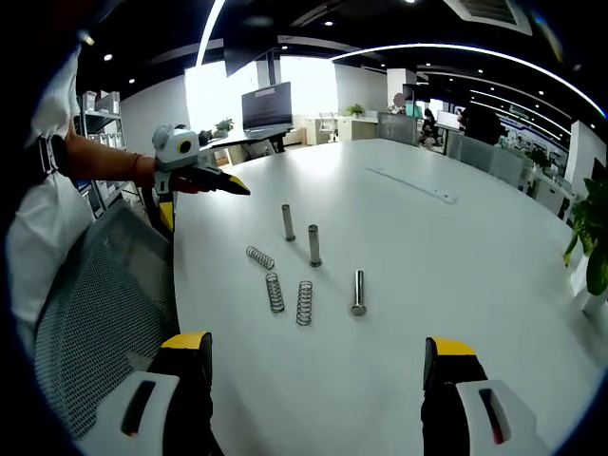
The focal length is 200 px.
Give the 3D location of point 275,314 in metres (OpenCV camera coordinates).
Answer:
(-0.042, 0.079, 0.211)

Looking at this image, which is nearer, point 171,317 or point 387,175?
point 171,317

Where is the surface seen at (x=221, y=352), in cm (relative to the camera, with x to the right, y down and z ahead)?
(-9.5, 11.4, 17.2)

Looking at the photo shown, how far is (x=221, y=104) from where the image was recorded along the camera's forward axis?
10.060ft

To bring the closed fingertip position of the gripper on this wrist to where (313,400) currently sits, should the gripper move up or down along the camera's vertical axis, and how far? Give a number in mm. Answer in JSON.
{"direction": "down", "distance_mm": 74}

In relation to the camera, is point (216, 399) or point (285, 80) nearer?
point (216, 399)

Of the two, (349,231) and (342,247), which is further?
(349,231)

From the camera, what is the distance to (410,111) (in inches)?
117.18

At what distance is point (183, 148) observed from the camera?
0.237m

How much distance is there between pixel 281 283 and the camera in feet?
0.811

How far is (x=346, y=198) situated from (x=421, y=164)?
17.82 inches

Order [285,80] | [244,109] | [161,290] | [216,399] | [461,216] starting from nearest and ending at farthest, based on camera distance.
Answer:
[216,399], [161,290], [461,216], [244,109], [285,80]

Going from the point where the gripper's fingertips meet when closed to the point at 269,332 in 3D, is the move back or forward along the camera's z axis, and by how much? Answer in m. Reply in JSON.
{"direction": "forward", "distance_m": 0.067}

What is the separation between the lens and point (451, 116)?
6.063 feet

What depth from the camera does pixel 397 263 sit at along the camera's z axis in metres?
0.260

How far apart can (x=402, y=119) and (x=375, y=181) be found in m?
1.891

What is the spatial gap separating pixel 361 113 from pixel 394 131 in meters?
2.602

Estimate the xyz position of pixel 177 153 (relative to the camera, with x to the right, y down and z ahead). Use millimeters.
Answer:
(-207, -137, 233)

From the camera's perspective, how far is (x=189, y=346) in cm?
7.6

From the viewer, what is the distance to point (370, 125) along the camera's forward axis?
11.339 ft

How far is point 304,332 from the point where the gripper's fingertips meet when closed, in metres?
0.075

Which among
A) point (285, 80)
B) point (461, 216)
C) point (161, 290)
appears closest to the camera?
point (161, 290)

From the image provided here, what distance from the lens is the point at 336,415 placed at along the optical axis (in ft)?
0.402

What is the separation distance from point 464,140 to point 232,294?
46.20 inches

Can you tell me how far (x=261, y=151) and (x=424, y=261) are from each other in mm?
2459

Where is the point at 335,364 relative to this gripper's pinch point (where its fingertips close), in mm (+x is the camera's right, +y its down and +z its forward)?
(17, 51, 37)

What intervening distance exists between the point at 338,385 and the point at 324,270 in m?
0.147
